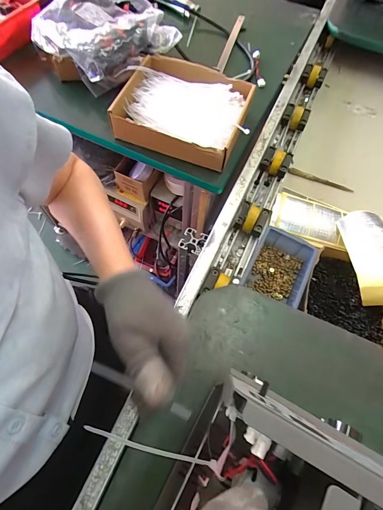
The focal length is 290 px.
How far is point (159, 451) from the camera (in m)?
0.229
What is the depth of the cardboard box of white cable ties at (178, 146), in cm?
53.7
